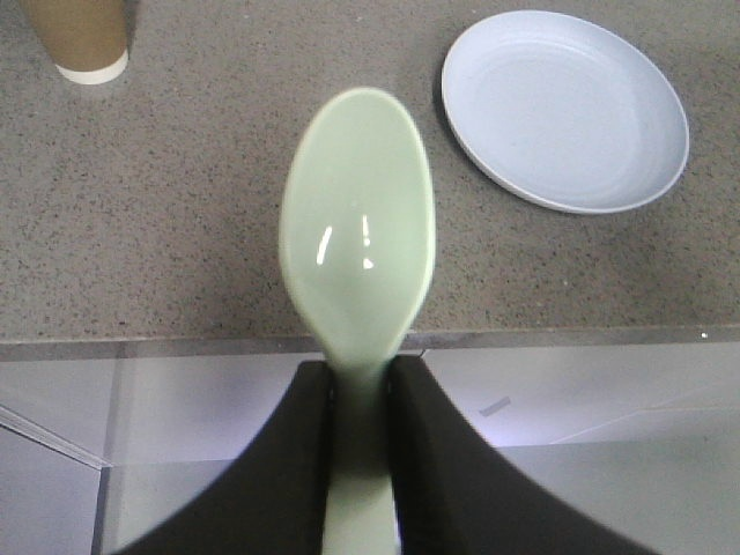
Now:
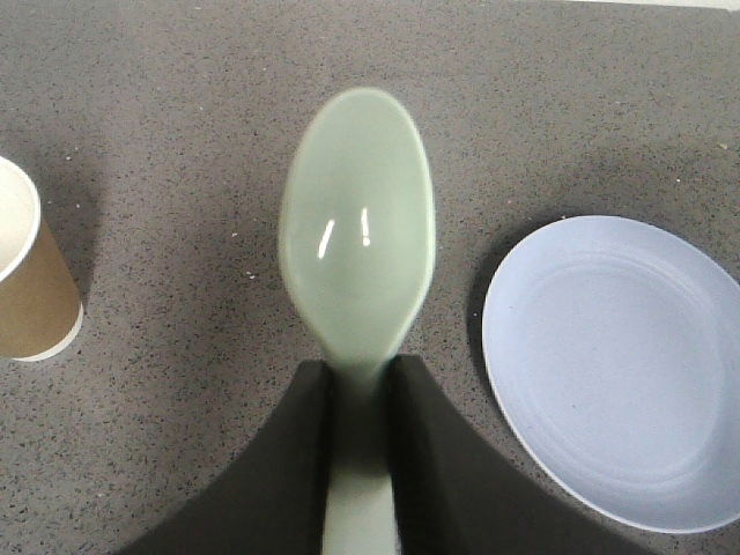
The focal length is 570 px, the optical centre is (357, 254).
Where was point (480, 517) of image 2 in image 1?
on the gripper
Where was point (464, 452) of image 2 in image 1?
on the gripper
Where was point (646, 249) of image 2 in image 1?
[580, 36]
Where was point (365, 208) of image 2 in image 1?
moved
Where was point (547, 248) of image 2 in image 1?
[500, 31]
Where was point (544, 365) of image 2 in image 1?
[492, 113]
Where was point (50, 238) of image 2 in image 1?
out of view
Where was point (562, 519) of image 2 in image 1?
on the gripper
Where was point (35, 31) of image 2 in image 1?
out of view
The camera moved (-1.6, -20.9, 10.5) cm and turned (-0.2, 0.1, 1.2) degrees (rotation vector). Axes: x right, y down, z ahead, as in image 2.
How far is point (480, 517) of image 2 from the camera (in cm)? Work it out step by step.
Same point in image 1: it moves with the camera, so can't triangulate
Depth by eye ~ 6.5 cm
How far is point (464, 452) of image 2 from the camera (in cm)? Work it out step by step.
Same point in image 1: it moves with the camera, so can't triangulate
Depth by eye ~ 8.1 cm
